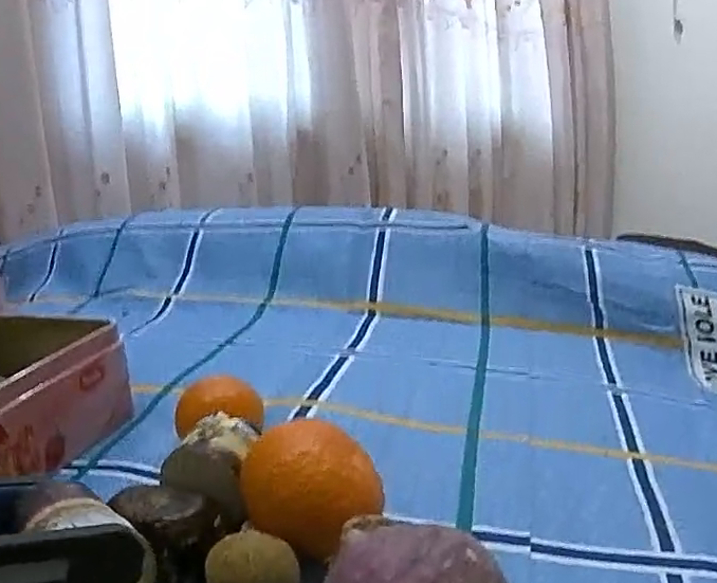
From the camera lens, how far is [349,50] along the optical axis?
4.893 feet

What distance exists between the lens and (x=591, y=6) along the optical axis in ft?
7.332

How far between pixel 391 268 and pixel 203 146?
1.015 m

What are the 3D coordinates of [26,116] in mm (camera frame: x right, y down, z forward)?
(-570, -356, 1056)

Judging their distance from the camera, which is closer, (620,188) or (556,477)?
(556,477)

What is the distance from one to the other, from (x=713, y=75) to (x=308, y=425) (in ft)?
8.445

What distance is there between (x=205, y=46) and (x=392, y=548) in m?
1.381

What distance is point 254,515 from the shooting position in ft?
0.614

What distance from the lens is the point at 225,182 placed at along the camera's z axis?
4.602 ft

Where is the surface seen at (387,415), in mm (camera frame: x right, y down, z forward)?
(14, 57, 299)

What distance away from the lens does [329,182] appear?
155.9 cm

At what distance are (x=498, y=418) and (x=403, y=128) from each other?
4.834 ft

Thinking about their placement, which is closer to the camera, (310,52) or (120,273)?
(120,273)

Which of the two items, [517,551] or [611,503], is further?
[611,503]

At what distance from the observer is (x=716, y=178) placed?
2215 millimetres

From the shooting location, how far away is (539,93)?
210.0cm

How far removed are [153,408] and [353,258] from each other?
0.718 feet

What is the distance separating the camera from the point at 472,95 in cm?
190.8

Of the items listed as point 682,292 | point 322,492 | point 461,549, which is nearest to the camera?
point 461,549

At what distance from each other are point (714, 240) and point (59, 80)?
87.44 inches

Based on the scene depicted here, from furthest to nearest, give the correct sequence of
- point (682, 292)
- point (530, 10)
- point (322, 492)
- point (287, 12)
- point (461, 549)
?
point (530, 10) > point (287, 12) > point (682, 292) > point (322, 492) > point (461, 549)

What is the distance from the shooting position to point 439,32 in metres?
1.763

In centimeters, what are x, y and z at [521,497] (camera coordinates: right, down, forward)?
(6.3, 7.3, 23.1)
